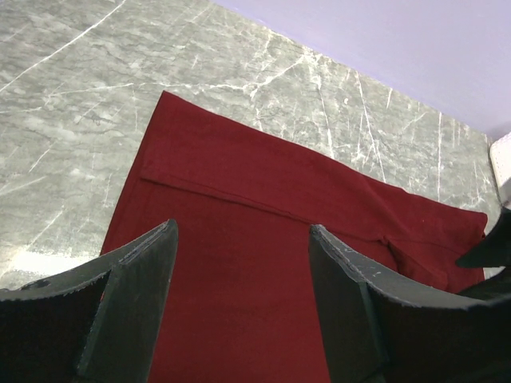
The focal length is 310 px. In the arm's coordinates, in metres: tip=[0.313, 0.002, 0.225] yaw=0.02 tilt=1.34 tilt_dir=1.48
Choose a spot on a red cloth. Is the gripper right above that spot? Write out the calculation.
Red cloth: pixel (243, 191)
Where the gripper would land: (162, 287)
Error right in the image ≈ 0.084 m
Error up in the image ≈ 0.123 m
Image right, in the arm's axes = (cos(yaw), sin(yaw)) = (cos(0.02), sin(0.02)) = (1.000, 0.020)
Image up, in the arm's axes = (-sin(yaw), cos(yaw)) = (-0.020, 1.000)
Move = error right × image right + error up × image up = 0.084 × (1.000, 0.020) + 0.123 × (-0.020, 1.000) = (0.082, 0.125) m
New position = tip + move = (0.313, 0.002) + (0.082, 0.125) = (0.395, 0.127) m
Distance to move = √(0.082² + 0.125²) = 0.149 m
Lined up (within 0.02 m)? 0.149 ≥ 0.02, so no
